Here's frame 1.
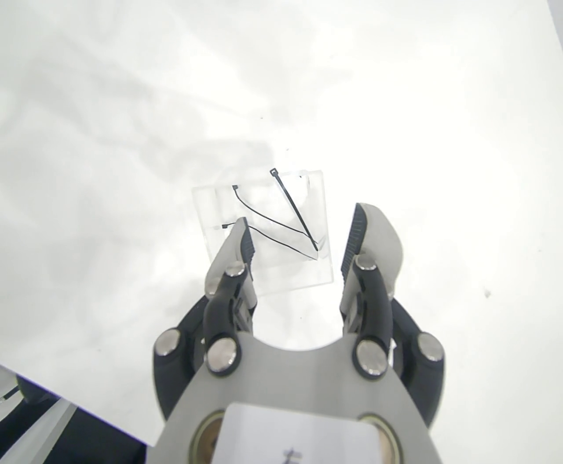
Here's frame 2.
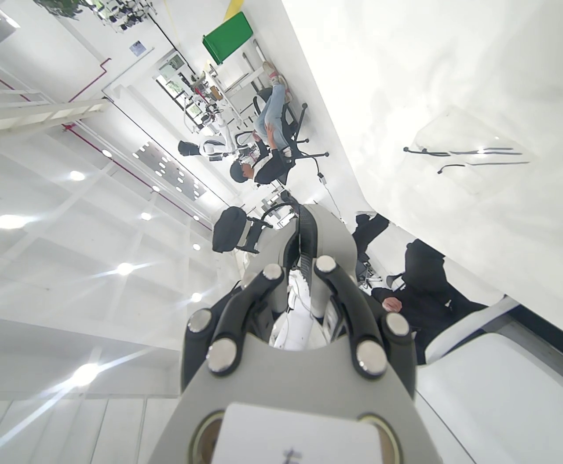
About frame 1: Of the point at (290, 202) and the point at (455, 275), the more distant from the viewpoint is the point at (455, 275).
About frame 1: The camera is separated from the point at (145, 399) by 20.9cm.
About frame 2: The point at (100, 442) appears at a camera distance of 249.1cm.
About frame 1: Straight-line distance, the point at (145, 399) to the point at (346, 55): 39.2cm.
